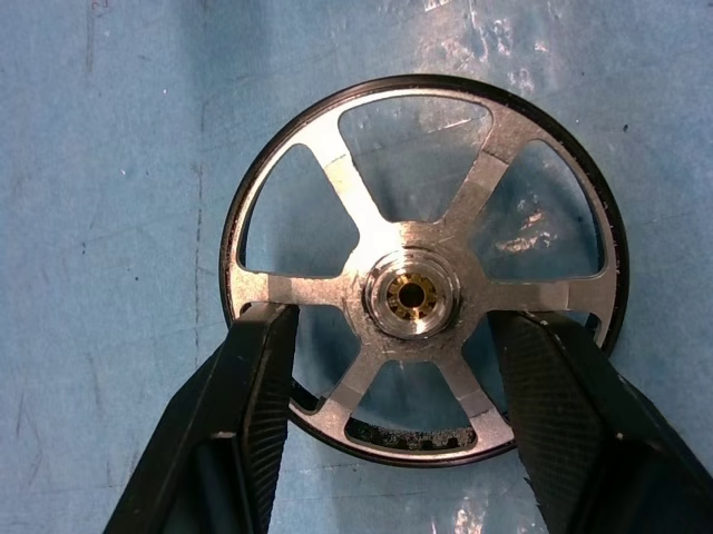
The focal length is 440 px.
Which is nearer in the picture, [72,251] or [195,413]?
[195,413]

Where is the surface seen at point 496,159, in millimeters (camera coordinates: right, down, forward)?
(30, -24, 92)

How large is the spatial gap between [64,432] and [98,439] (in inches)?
0.68

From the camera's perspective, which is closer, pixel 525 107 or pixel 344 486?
pixel 525 107

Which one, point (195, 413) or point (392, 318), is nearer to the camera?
point (195, 413)

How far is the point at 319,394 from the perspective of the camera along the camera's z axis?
11.9 cm

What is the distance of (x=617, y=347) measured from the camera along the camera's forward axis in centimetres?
9.6

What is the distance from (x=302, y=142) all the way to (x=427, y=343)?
0.05 m

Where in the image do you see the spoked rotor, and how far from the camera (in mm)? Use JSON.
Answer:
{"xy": [412, 294], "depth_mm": 91}

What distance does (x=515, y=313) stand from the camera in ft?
0.30

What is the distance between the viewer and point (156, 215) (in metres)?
0.14

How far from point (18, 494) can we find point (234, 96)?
169mm

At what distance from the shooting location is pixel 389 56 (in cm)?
11.9

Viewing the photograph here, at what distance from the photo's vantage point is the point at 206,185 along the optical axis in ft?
0.45

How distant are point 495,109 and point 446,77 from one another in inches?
0.50

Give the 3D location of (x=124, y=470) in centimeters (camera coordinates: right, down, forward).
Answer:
(-7.8, 6.7, 14.6)

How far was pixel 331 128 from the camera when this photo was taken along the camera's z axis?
0.309 feet

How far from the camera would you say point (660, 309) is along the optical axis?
0.10 meters
